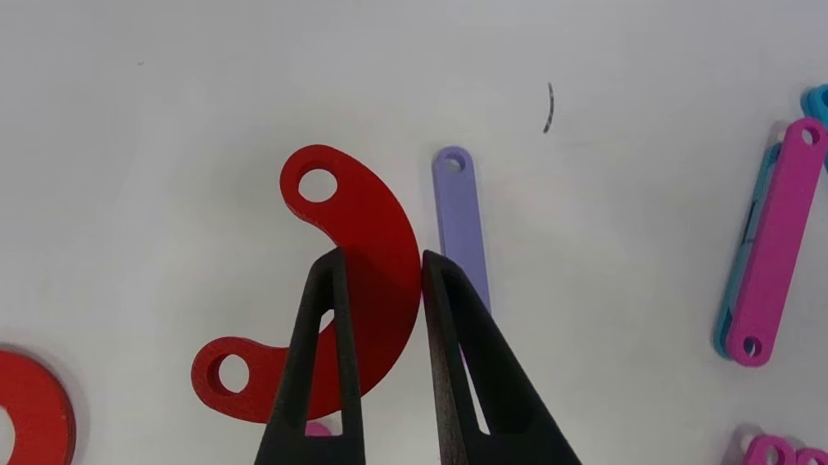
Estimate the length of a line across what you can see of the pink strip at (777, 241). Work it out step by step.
Physical span ≈ 2.2 cm
Edges: (755, 235), (799, 247)
Span in pixels = √((799 − 755)² + (247 − 235)²) = 46 px
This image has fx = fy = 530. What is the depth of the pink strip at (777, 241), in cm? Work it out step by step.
Distance from the camera = focal length × physical span ÷ span in pixels = 530 × 2.2 ÷ 46 = 25.3 cm
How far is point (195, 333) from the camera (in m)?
0.225
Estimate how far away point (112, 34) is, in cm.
24.7
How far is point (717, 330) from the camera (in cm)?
24.7
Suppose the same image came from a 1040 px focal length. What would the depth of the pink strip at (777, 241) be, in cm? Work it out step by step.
Distance from the camera = focal length × physical span ÷ span in pixels = 1040 × 2.2 ÷ 46 = 49.7 cm
